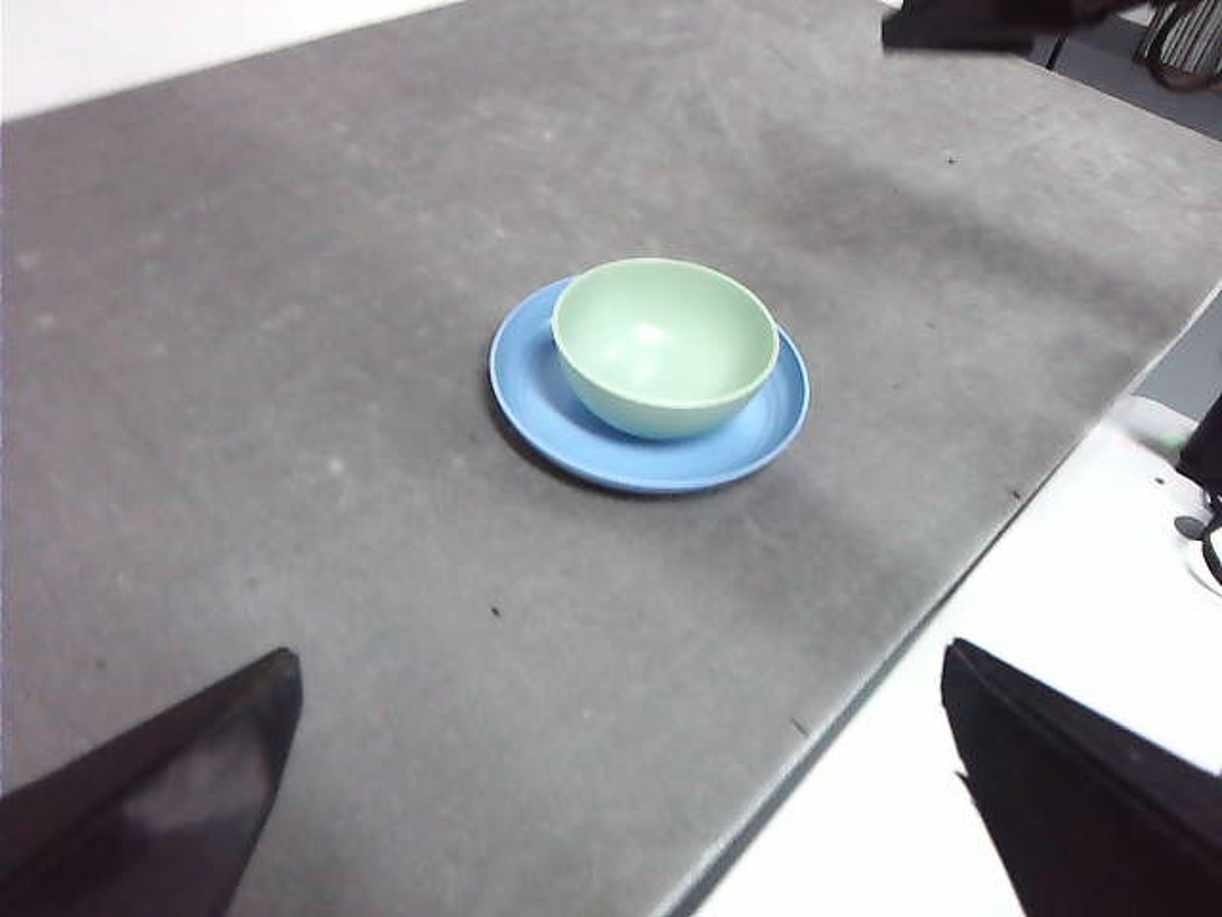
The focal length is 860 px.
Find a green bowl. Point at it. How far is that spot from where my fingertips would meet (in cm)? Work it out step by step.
Where the fingertips would meet: pixel (632, 667), depth ≈ 12.3 cm
Green bowl: pixel (669, 344), depth ≈ 56.5 cm
Forward = object depth − fingertip depth = 56.5 − 12.3 = 44.2 cm
Right of the fingertips ≈ 2.7 cm
Down from the fingertips ≈ -10.5 cm
Distance = √(forward² + right² + down²) = √(44.2² + 2.7² + (-10.5)²) = 45.5 cm
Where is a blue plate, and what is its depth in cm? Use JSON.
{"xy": [541, 405], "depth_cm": 52.9}
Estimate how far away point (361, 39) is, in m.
0.86
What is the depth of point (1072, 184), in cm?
79.3
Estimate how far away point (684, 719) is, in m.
0.41
